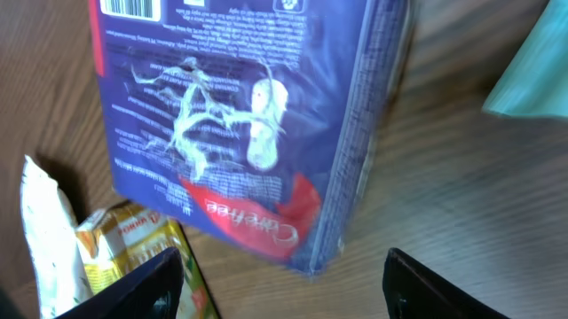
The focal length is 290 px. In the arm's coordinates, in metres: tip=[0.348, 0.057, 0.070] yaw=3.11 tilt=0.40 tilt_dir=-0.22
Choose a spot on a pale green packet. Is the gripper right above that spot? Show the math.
Pale green packet: pixel (529, 94)
Spot straight below the gripper: (333, 178)
Error right in the image ≈ 0.072 m
Error up in the image ≈ 0.051 m
Image right, in the arm's axes = (cos(yaw), sin(yaw)) = (cos(3.11), sin(3.11)) = (-1.000, 0.032)
Image up, in the arm's axes = (-sin(yaw), cos(yaw)) = (-0.032, -1.000)
Move = error right · image right + error up · image up = 0.072 · (-1.000, 0.032) + 0.051 · (-0.032, -1.000) = (-0.074, -0.049) m
Goal = tip + move = (0.348, 0.057) + (-0.074, -0.049) = (0.274, 0.008) m
Length of the move = √((-0.074)² + (-0.049)²) = 0.089 m
Lined up (within 0.02 m)? 0.089 ≥ 0.02, so no
